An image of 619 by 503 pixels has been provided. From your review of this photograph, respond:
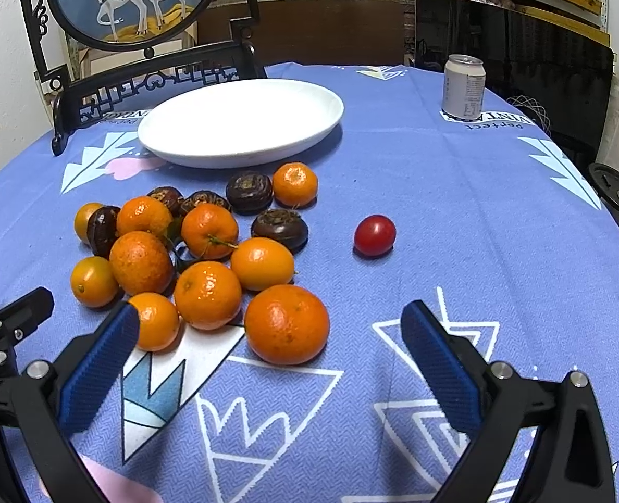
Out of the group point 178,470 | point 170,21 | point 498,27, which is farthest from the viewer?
point 498,27

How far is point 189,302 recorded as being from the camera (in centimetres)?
16.7

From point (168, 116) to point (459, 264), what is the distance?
394mm

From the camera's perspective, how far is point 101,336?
7.9 centimetres

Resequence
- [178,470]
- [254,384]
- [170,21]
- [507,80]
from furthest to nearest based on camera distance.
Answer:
1. [507,80]
2. [170,21]
3. [254,384]
4. [178,470]

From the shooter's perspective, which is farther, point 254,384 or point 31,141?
point 31,141

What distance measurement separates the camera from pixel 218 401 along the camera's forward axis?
0.509 ft

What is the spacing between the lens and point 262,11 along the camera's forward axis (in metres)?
0.945

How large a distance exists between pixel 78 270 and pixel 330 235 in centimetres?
18.7

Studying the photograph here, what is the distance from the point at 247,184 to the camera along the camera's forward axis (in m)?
0.261

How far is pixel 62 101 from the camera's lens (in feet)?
1.213

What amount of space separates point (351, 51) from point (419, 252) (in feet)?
3.530

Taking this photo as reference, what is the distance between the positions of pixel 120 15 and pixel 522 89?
50.52 inches

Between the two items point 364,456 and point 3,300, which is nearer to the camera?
point 364,456

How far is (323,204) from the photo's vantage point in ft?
0.899

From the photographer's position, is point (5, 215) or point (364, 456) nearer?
point (364, 456)

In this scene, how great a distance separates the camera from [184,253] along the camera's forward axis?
217mm

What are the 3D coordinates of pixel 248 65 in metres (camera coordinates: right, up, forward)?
(-0.102, 0.325, 0.487)

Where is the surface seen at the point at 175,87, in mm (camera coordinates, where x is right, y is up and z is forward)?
(-232, 287, 473)

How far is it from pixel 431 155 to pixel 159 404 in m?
0.342

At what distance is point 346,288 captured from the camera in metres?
0.212

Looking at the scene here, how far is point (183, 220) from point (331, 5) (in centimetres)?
111.6

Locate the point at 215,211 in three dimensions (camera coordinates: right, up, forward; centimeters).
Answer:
(-6.4, 2.7, 21.3)
